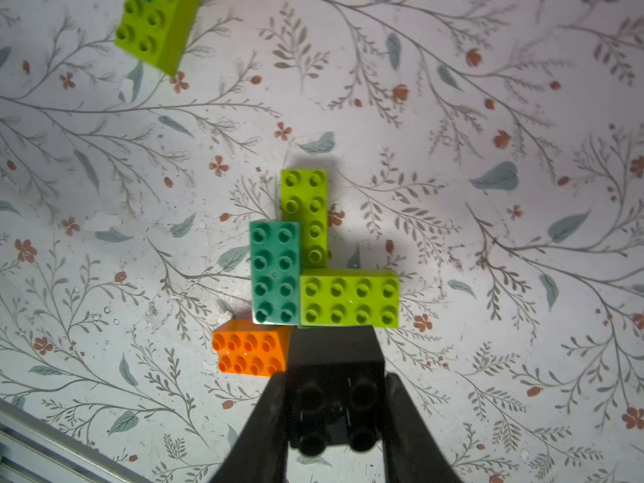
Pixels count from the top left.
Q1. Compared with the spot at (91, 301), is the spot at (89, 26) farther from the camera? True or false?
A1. false

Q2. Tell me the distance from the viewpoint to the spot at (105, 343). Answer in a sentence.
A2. The distance from the camera to the spot at (105, 343) is 0.243 metres.

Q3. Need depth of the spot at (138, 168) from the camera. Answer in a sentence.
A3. The camera is separated from the spot at (138, 168) by 0.218 metres.

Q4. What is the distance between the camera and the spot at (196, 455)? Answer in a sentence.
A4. The camera is separated from the spot at (196, 455) by 0.250 metres.

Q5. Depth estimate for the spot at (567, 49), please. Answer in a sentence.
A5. The spot at (567, 49) appears at a camera distance of 0.173 metres.

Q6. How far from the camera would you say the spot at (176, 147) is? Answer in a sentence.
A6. The spot at (176, 147) has a depth from the camera of 0.212 metres.

